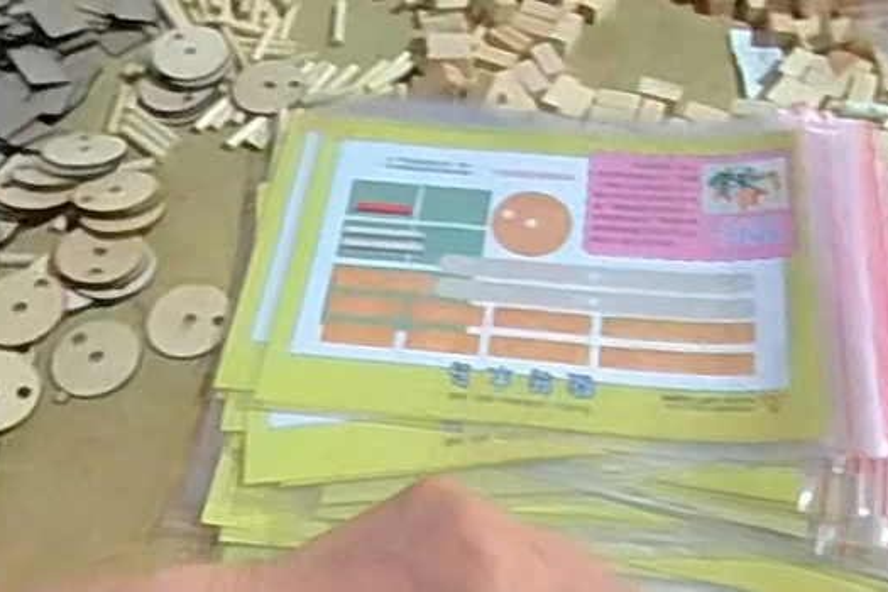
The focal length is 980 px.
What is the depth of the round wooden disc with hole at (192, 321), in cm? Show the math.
Endpoints: (145, 321), (226, 321)
Physical size ≈ 3.4 cm
Apparent size = 226 - 145 = 81 px
Depth = focal length × physical size / apparent size = 980 × 3.4 / 81 = 41.1 cm
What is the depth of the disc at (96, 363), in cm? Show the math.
Endpoints: (50, 359), (140, 359)
Physical size ≈ 3.7 cm
Apparent size = 140 - 50 = 90 px
Depth = focal length × physical size / apparent size = 980 × 3.7 / 90 = 40.3 cm
